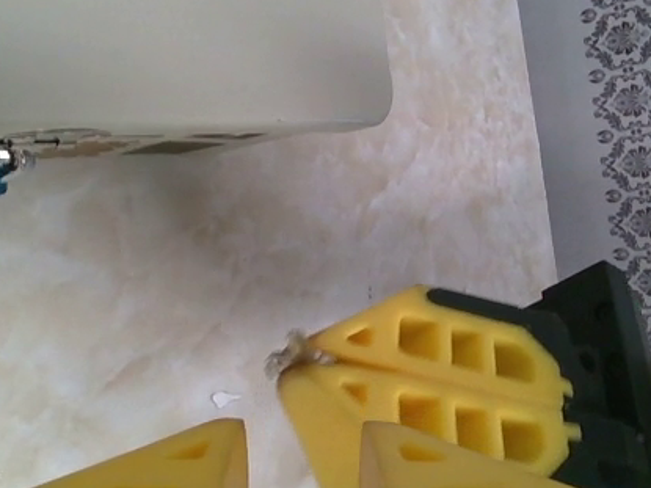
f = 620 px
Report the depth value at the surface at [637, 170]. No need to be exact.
Close to 0.61m.
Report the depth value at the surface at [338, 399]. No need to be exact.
Close to 0.14m.
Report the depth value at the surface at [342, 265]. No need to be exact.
Close to 0.33m.
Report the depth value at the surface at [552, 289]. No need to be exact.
Close to 0.19m.
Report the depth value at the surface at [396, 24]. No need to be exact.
Close to 0.39m.
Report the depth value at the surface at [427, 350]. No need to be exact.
Close to 0.15m.
